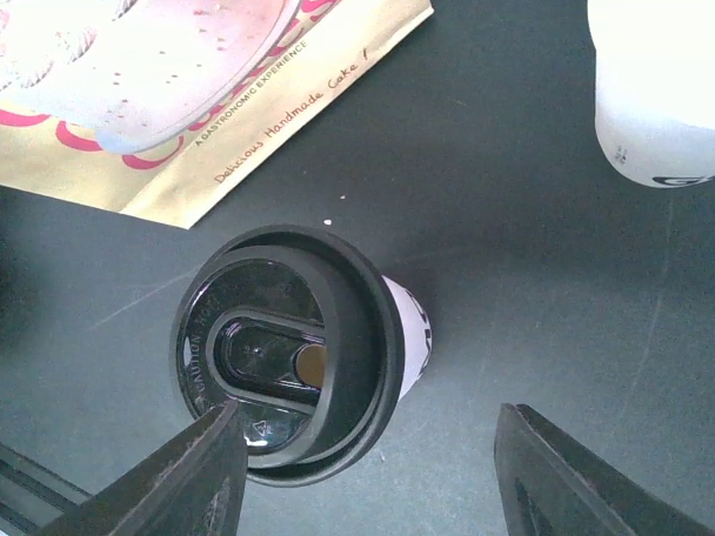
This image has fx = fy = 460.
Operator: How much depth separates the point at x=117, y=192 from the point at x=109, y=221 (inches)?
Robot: It's 3.6 in farther away.
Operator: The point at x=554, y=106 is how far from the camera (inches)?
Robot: Close to 9.3 in.
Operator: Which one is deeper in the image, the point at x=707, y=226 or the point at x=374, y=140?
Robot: My answer is the point at x=374, y=140.
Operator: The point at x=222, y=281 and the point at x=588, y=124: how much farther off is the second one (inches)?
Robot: The point at x=588, y=124 is farther by 2.9 in.
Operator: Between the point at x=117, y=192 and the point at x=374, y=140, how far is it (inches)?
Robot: Around 5.9 in.
